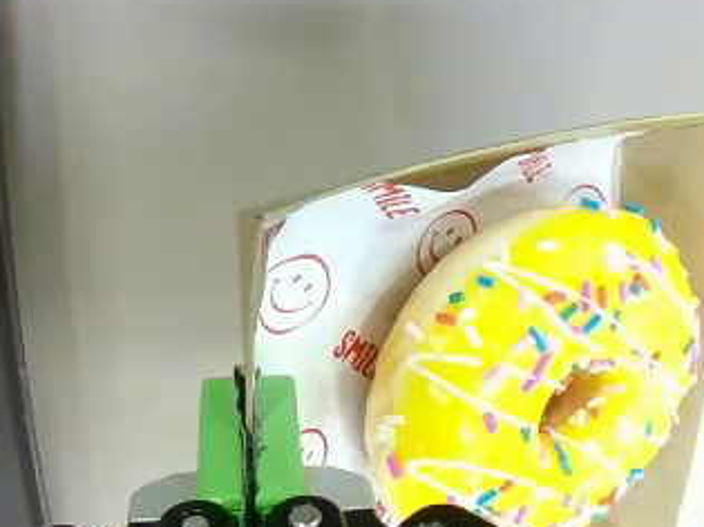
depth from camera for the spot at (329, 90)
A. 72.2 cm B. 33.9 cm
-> B. 33.9 cm
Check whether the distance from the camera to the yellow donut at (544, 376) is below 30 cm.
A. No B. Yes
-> B. Yes
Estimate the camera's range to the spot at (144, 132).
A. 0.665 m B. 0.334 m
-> B. 0.334 m
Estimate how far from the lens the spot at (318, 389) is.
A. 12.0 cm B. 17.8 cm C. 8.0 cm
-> B. 17.8 cm
